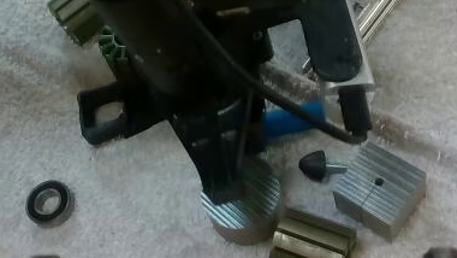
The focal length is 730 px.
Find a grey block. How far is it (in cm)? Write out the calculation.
Pixel: (380, 188)
Endpoints: (345, 168), (414, 211)
Size in pixels = sqrt((414 - 345)**2 + (211 - 168)**2) = 81 px
True size ~ 4.6 cm
Depth = focal length * true size / size in pixels = 730 * 4.6 / 81 = 41.5 cm
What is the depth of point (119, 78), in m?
0.519
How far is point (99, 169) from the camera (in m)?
0.505
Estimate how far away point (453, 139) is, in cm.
46.8
